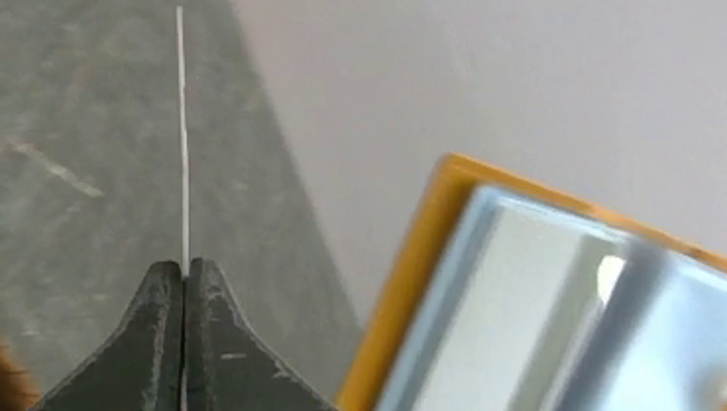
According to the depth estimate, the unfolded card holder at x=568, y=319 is 318 millimetres from the camera.
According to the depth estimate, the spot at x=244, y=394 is 86 millimetres from the camera.
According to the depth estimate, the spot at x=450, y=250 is 299 millimetres from the camera.
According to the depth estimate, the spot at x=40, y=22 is 421 millimetres from the camera.
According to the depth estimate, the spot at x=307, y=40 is 777 millimetres from the camera.
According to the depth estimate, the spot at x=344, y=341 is 738 millimetres from the camera.
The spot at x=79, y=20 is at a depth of 463 millimetres.
